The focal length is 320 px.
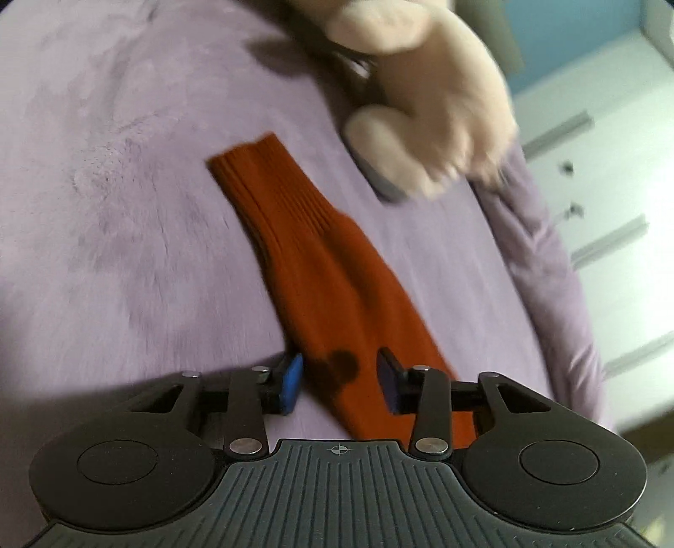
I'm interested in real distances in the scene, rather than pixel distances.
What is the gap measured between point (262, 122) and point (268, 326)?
0.426 feet

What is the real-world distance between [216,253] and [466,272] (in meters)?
0.34

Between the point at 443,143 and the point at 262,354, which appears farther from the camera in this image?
the point at 443,143

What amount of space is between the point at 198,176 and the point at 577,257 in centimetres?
218.8

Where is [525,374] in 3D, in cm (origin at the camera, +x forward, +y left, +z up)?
(46.2, -32.6, -16.6)

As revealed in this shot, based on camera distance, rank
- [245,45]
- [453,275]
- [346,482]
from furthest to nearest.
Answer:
[453,275] → [245,45] → [346,482]

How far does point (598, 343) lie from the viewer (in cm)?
151.9

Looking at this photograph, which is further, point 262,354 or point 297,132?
point 297,132

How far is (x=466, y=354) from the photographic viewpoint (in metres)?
0.28

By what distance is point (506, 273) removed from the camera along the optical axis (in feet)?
2.14

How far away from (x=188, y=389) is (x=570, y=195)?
2.24m

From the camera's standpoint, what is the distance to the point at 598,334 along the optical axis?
152.1cm

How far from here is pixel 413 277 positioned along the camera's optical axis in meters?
0.25

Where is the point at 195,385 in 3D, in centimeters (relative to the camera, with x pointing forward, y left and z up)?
(8.4, 4.3, -3.2)

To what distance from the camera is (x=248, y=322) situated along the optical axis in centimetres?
13.0

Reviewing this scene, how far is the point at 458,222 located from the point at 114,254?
18.00 inches

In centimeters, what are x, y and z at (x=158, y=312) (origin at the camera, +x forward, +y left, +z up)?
(10.2, 6.6, -1.2)

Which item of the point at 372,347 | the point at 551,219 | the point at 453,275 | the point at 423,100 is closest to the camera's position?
the point at 372,347

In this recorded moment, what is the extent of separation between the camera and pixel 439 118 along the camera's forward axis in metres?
0.24

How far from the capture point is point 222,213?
137 millimetres

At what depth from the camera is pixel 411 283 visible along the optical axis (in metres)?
0.24

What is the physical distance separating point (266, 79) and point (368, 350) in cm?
20.7

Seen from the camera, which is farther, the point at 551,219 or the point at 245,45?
the point at 551,219
